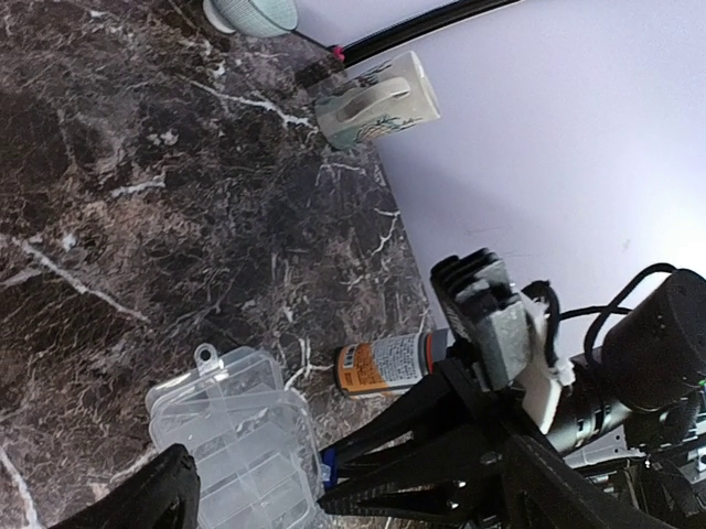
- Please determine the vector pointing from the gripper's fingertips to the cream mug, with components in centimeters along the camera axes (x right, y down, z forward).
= 4.8, -23.8, 29.8
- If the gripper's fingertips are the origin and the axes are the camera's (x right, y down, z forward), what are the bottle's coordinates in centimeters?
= 3.4, 3.2, 22.3
